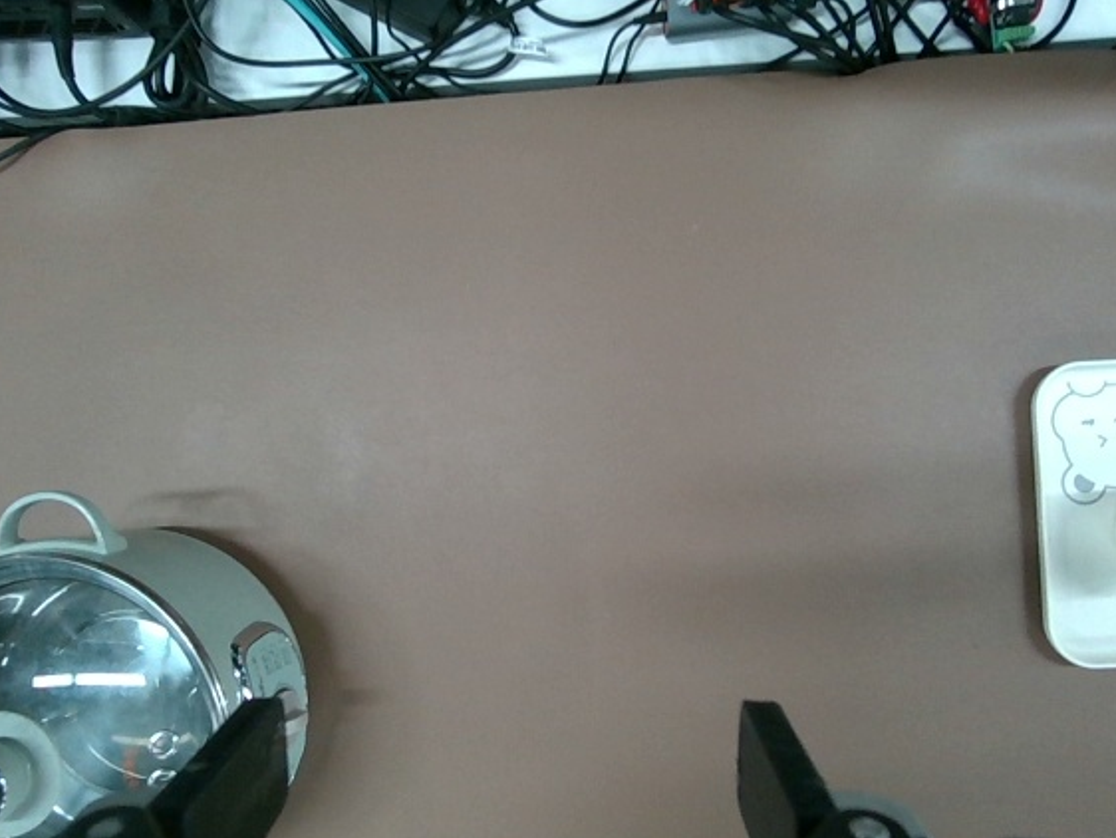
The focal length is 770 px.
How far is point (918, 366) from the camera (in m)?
0.572
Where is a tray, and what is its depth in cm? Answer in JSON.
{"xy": [1079, 630], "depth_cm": 55.7}
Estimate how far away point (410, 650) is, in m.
0.587
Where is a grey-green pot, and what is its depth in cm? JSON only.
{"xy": [106, 660], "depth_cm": 51.7}
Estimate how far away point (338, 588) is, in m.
0.591
